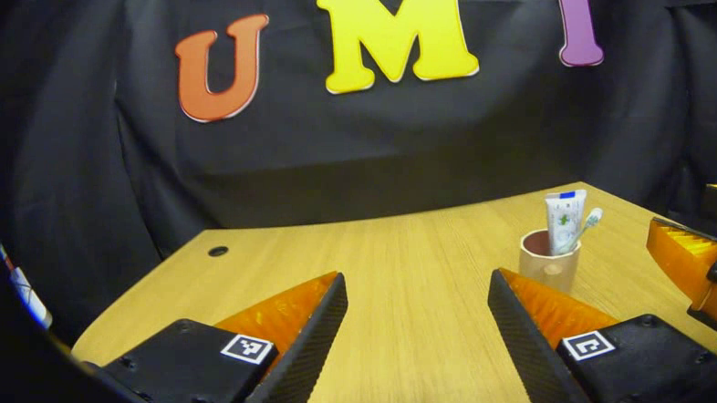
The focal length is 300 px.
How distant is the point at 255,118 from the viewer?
17.60 inches

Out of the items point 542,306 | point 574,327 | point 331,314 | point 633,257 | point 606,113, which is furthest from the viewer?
point 606,113

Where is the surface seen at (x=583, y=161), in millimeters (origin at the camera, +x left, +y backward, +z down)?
(-420, -426, -72)

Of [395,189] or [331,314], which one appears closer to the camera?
[331,314]

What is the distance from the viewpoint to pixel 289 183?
1.592ft

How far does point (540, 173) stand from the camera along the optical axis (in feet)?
1.474

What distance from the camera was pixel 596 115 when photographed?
38.0 centimetres

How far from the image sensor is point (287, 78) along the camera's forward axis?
1.384ft

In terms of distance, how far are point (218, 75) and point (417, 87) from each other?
0.346 m

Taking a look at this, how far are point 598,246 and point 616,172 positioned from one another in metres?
0.246

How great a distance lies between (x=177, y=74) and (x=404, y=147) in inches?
18.03

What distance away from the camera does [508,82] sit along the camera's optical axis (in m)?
0.395

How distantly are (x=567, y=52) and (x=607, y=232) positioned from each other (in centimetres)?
35.7

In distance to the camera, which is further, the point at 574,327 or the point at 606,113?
the point at 606,113

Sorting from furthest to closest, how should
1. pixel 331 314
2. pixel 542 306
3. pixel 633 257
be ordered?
pixel 633 257, pixel 331 314, pixel 542 306

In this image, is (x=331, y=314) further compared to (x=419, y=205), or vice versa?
(x=419, y=205)

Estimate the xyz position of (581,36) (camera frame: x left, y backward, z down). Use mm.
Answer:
(-384, -321, -324)

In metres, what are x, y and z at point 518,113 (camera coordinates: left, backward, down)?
(-0.266, -0.413, -0.164)

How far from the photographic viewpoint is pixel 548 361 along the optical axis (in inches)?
2.47

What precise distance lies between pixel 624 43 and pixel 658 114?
7.10 inches

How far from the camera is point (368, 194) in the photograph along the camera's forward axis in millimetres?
485

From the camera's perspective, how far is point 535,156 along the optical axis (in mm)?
439

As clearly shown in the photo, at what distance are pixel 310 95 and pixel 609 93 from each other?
53.7 cm
